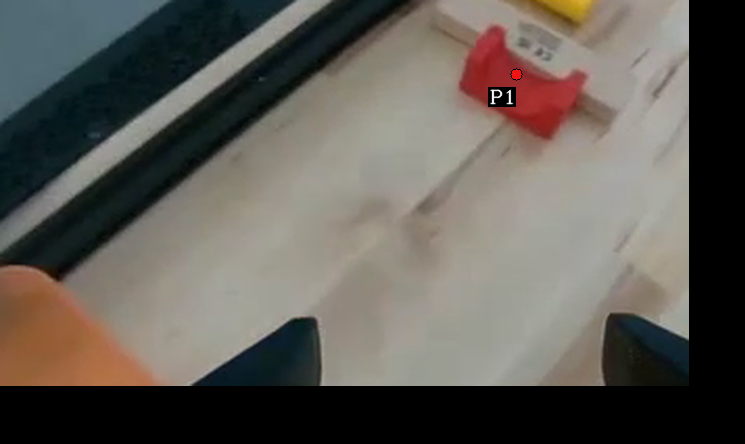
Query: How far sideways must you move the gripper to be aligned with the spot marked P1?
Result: Best guess: 5.4 centimetres right.
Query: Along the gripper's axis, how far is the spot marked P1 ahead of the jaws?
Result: It's 28.7 centimetres.
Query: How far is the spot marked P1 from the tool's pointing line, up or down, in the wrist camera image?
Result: Looks like 0.9 centimetres up.
